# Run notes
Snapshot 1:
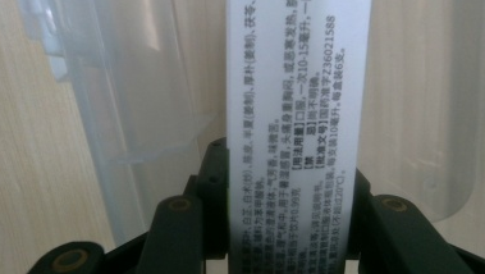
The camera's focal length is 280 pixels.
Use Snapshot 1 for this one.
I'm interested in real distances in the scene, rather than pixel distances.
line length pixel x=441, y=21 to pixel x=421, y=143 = 75 mm
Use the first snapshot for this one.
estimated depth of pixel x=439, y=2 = 160 mm
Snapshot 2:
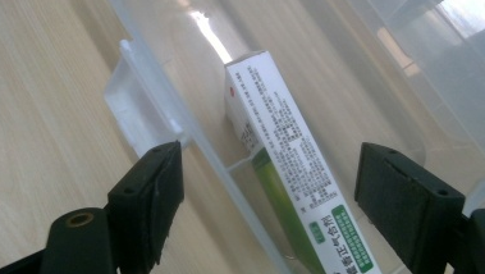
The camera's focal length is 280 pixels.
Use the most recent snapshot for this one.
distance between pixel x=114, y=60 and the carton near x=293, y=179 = 201 mm
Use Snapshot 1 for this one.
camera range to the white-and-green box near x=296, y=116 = 62 mm
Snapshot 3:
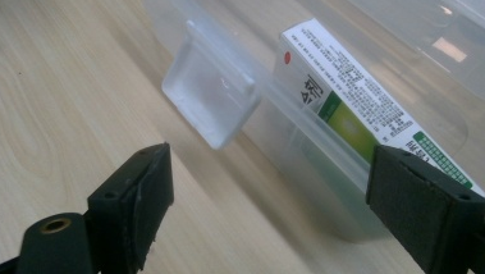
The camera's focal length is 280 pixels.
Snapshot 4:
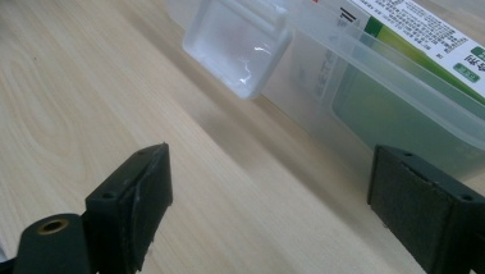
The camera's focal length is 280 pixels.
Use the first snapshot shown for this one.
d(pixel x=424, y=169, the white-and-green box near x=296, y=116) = 165 mm
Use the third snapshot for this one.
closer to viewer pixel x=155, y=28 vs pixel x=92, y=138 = pixel x=92, y=138
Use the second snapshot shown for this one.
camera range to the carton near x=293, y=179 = 149 mm
